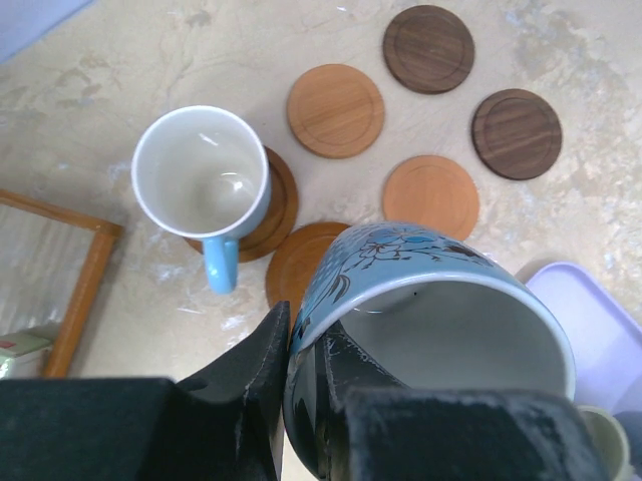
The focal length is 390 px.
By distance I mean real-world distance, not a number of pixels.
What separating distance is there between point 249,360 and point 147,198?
0.185m

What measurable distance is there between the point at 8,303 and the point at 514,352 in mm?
385

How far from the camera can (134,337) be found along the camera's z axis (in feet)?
1.085

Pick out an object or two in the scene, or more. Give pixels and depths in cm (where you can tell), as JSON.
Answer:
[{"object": "blue flowered cup", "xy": [421, 292]}, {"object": "white cup", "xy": [200, 170], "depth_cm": 31.0}]

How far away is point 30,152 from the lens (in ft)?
1.115

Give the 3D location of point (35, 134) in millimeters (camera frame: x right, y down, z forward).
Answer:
(-258, -97, 342)

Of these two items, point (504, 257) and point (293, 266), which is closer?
point (293, 266)

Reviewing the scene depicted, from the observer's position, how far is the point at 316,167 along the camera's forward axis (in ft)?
1.173

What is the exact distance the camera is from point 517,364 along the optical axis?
0.125 meters

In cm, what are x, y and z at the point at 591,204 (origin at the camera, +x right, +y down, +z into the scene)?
(25.7, -3.8, 37.5)

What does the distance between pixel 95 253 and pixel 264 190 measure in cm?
16.6

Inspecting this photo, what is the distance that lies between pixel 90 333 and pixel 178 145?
0.185 meters

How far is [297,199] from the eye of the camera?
0.344m

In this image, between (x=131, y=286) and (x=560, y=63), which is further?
(x=560, y=63)

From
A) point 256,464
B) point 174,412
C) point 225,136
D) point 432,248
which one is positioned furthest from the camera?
point 225,136

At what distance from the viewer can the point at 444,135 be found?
37.1 centimetres

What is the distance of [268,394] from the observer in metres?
0.071

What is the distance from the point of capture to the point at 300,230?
1.119 feet
